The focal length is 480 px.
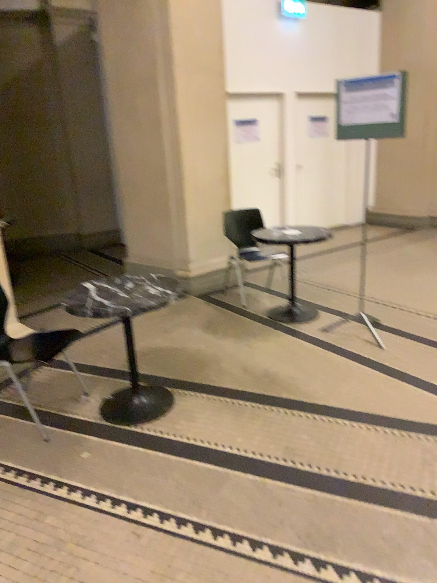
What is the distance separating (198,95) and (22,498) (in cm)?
368

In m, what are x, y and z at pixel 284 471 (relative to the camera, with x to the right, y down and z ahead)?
(0.31, 0.85, 2.21)

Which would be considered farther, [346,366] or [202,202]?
[202,202]

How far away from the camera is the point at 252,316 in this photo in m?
4.15

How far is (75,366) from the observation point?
3273mm

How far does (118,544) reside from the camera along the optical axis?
6.10 ft

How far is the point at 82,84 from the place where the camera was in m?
4.84

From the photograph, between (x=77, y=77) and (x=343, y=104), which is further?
(x=77, y=77)

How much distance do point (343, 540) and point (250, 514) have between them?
1.23ft

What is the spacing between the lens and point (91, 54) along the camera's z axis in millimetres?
4680

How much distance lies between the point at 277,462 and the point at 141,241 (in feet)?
10.3

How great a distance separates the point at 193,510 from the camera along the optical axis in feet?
6.64

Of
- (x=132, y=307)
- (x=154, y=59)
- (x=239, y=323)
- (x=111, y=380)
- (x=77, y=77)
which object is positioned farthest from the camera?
(x=77, y=77)

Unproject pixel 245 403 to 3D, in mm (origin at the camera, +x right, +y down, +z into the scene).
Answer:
(166, 692, 2838)

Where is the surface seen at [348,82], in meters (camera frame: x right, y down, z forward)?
(0.88, -1.36, 3.24)

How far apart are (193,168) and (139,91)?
855mm

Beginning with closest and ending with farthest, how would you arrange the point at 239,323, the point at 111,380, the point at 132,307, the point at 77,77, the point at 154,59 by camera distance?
the point at 132,307, the point at 111,380, the point at 239,323, the point at 154,59, the point at 77,77

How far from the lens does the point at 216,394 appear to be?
2.92 metres

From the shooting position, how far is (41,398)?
9.75 ft

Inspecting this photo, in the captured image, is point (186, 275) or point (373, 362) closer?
point (373, 362)

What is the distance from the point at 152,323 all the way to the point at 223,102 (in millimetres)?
2281

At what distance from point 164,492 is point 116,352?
4.87ft

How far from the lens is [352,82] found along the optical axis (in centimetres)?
325
